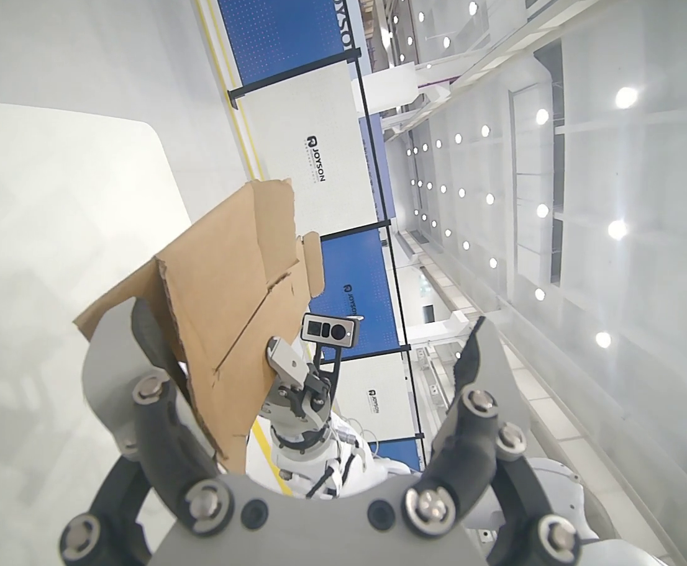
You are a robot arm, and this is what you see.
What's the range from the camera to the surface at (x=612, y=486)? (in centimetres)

The surface at (x=612, y=486) sits about 359.0 cm away.

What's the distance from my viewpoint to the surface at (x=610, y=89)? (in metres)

The depth is 3.476 m.

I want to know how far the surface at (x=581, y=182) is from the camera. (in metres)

Looks like 4.067 m.

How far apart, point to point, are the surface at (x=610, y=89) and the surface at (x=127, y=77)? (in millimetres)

Around 4792 mm.

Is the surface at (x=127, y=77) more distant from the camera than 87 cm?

Yes

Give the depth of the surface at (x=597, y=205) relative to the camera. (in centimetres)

The camera is 389.2 cm from the surface at (x=597, y=205).

